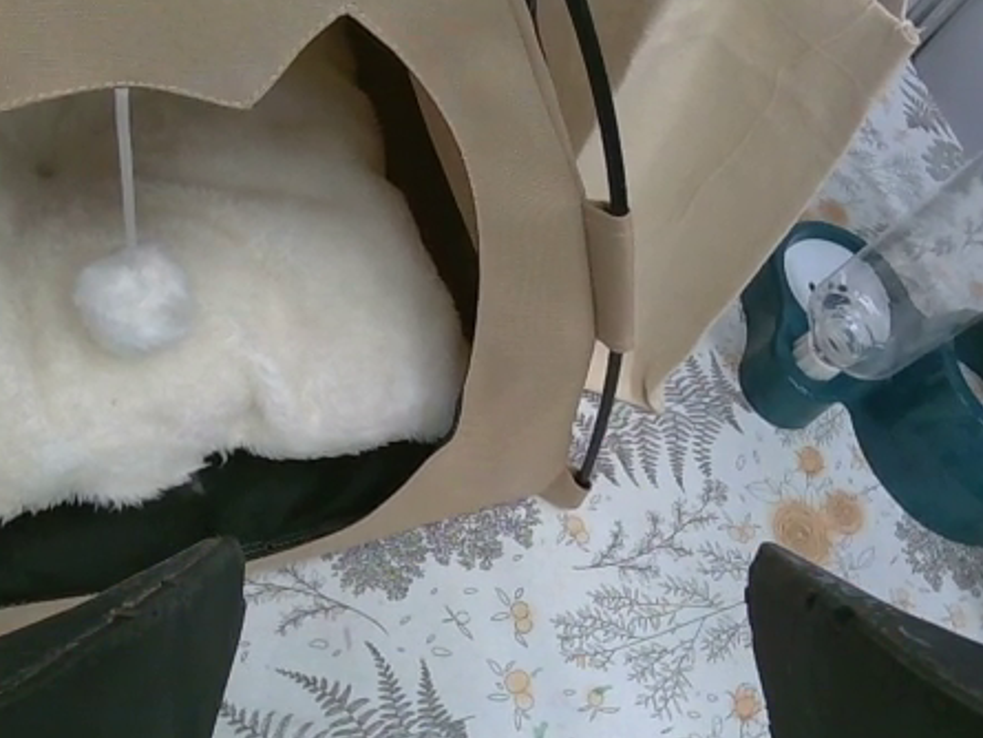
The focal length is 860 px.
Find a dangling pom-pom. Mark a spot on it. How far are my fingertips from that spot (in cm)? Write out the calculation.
Where the fingertips would meet: at (489, 562), depth ≈ 14.9 cm
Dangling pom-pom: at (131, 292), depth ≈ 29.5 cm
Forward = object depth − fingertip depth = 29.5 − 14.9 = 14.6 cm
Right of the fingertips ≈ -12.5 cm
Down from the fingertips ≈ -7.3 cm
Distance = √(forward² + right² + down²) = √(14.6² + (-12.5)² + (-7.3)²) = 20.6 cm
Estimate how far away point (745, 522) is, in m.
0.518
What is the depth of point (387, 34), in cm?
24.3
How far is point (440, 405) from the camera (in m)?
0.397
